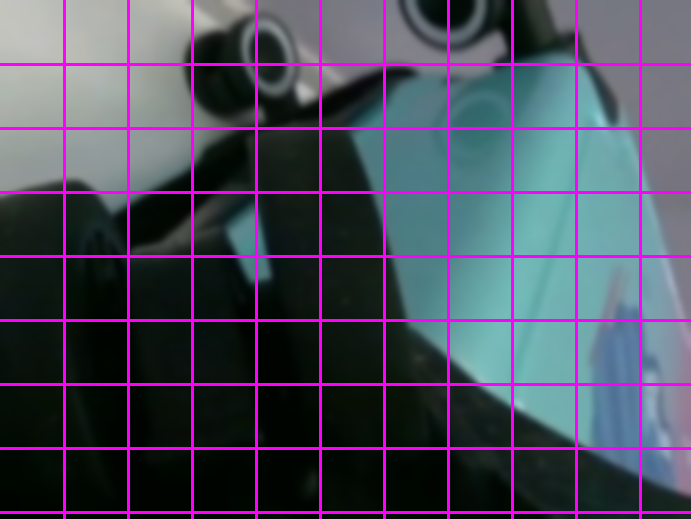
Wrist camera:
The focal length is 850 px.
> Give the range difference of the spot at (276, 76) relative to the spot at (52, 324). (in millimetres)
Approx. 413mm
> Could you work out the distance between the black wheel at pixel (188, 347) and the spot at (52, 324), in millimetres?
Approx. 17mm
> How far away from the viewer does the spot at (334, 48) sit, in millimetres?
Approx. 639mm
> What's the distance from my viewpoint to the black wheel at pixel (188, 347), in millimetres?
Approx. 99mm
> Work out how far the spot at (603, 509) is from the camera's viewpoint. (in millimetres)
Approx. 71mm
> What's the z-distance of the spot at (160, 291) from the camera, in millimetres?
Approx. 104mm
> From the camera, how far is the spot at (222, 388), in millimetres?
Approx. 96mm
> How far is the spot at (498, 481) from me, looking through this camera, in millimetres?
Approx. 82mm
